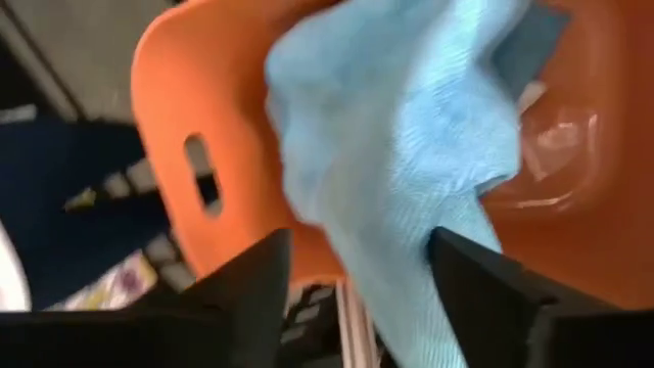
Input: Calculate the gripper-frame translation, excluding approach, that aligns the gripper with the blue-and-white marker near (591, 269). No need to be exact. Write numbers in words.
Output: No blue-and-white marker in view
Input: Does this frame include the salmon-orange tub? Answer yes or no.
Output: Yes
